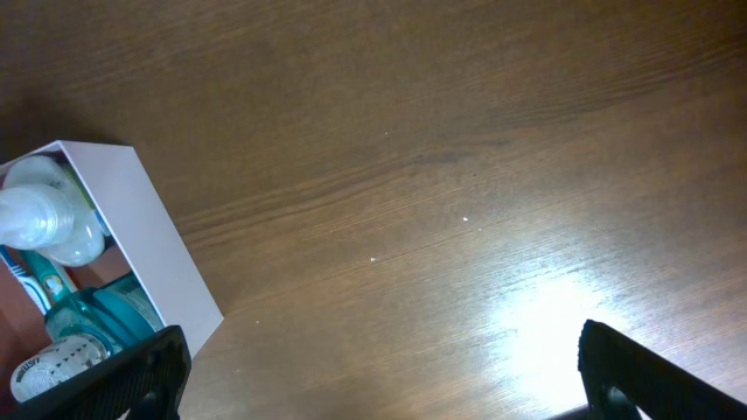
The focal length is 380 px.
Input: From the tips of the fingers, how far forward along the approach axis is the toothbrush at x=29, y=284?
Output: Estimated 21.1 cm.
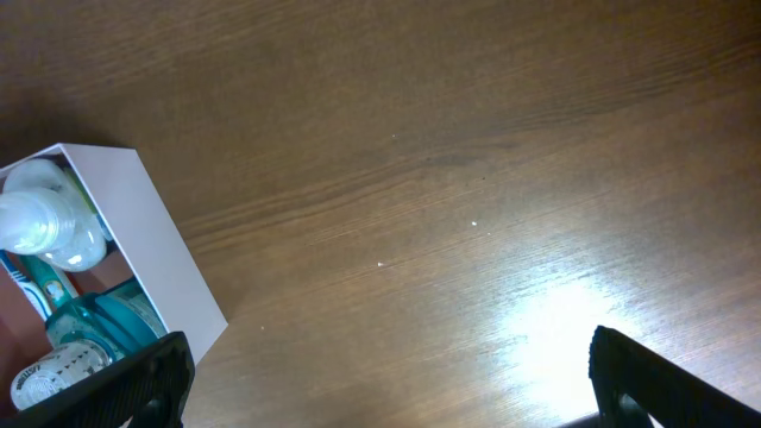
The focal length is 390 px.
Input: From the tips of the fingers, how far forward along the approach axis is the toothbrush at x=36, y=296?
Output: Estimated 20.9 cm.
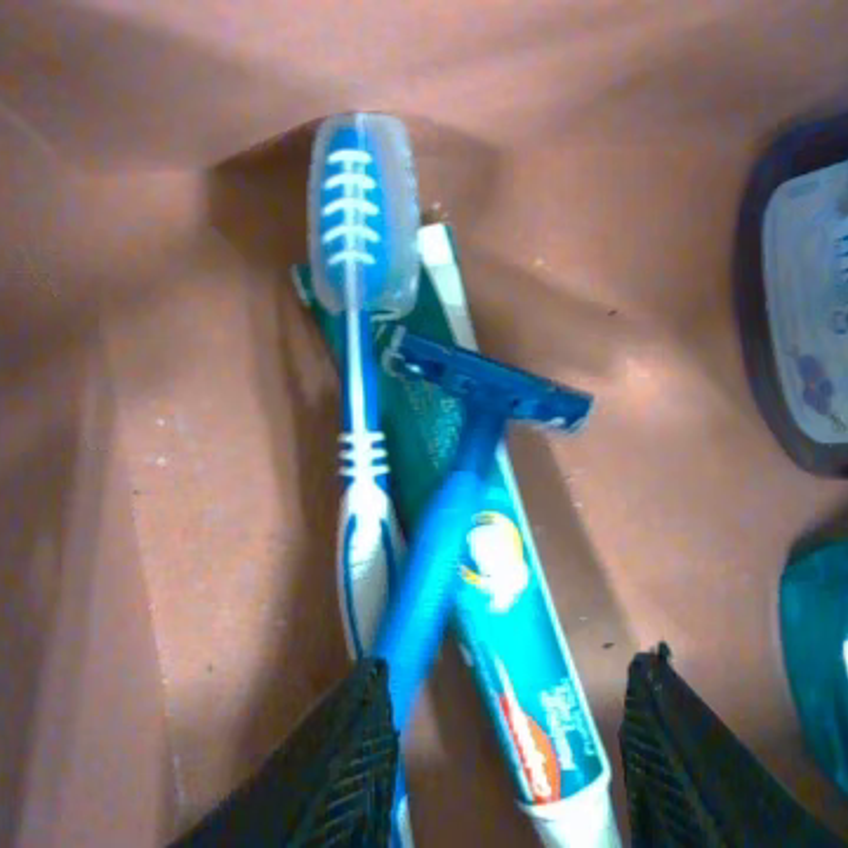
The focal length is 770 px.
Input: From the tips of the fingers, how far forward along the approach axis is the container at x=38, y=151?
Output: Estimated 6.3 cm.
